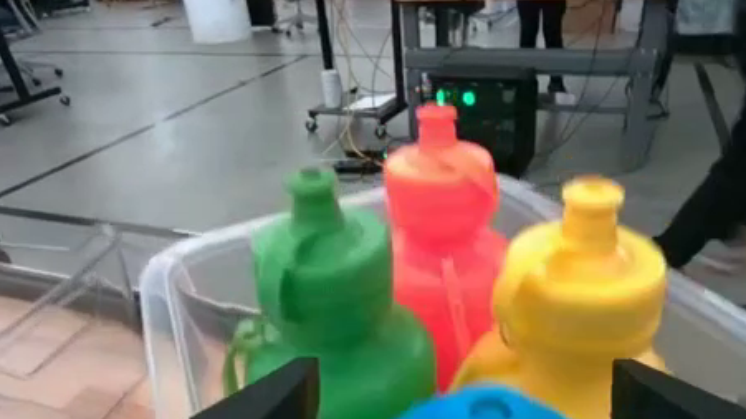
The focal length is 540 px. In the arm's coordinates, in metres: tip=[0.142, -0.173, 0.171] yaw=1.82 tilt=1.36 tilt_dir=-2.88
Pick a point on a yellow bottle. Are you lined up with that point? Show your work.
Yellow bottle: at (579, 293)
Going straight down, the gripper lands: below the image
Error right in the image: about 0.033 m
Error up in the image: about 0.039 m
Image right, in the arm's axes = (cos(yaw), sin(yaw)) = (cos(1.82), sin(1.82)) = (-0.247, 0.969)
Image up, in the arm's axes = (-sin(yaw), cos(yaw)) = (-0.969, -0.247)
Move = error right * image right + error up * image up = 0.033 * (-0.247, 0.969) + 0.039 * (-0.969, -0.247) = (-0.046, 0.022) m
Goal = tip + move = (0.142, -0.173) + (-0.046, 0.022) = (0.096, -0.151) m
Length of the move = sqrt((-0.046)^2 + 0.022^2) = 0.051 m
Lined up (within 0.02 m)? 0.051 >= 0.02, so no
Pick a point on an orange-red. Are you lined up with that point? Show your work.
Orange-red: at (439, 196)
Going straight down, the gripper lands: below the image
Error right in the image: about -0.002 m
Error up in the image: about 0.108 m
Image right, in the arm's axes = (cos(yaw), sin(yaw)) = (cos(1.82), sin(1.82)) = (-0.247, 0.969)
Image up, in the arm's axes = (-sin(yaw), cos(yaw)) = (-0.969, -0.247)
Move = error right * image right + error up * image up = -0.002 * (-0.247, 0.969) + 0.108 * (-0.969, -0.247) = (-0.104, -0.029) m
Goal = tip + move = (0.142, -0.173) + (-0.104, -0.029) = (0.038, -0.202) m
Length of the move = sqrt((-0.104)^2 + (-0.029)^2) = 0.108 m
Lined up (within 0.02 m)? 0.108 >= 0.02, so no
